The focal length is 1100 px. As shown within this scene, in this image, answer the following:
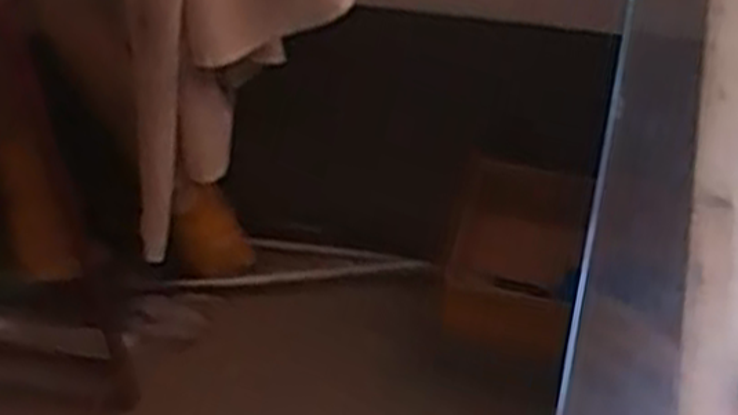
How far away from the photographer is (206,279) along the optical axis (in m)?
1.835

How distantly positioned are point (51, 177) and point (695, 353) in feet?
3.677

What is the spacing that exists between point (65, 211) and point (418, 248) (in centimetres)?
66.6

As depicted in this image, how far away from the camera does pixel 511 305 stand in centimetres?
155.8

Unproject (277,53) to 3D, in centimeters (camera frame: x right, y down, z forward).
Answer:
(-12.0, -20.9, 154.3)

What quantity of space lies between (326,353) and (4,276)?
0.529 meters

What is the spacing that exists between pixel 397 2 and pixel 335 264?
439mm

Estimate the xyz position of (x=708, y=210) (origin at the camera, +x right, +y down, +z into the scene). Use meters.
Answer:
(0.258, 0.002, 0.811)

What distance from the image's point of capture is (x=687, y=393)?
66.2 cm

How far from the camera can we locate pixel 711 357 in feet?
2.213

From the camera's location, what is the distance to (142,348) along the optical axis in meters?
1.744

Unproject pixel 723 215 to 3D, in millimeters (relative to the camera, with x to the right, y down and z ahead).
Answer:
(267, 6, 804)

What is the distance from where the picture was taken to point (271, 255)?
1.863 metres

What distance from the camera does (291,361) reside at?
5.737 feet

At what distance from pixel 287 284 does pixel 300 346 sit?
136 mm

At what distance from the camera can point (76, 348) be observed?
5.701ft

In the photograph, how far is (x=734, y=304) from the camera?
71.4cm

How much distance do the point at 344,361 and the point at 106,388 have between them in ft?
1.167
